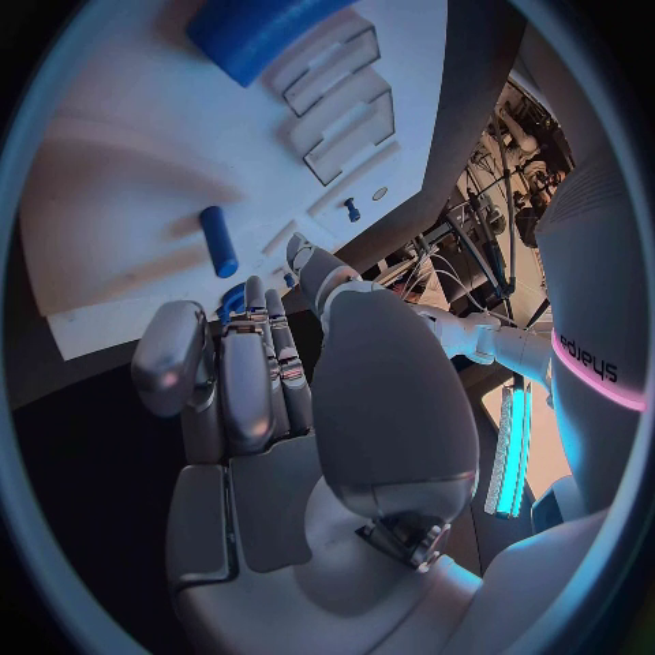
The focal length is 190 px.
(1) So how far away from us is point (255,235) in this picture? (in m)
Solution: 0.171
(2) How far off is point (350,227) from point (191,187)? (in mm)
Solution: 224
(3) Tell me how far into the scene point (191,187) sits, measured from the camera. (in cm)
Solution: 8.6
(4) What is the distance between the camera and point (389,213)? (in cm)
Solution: 30.5
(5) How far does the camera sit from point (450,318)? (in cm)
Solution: 36.4
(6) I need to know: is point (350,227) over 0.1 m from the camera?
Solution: Yes
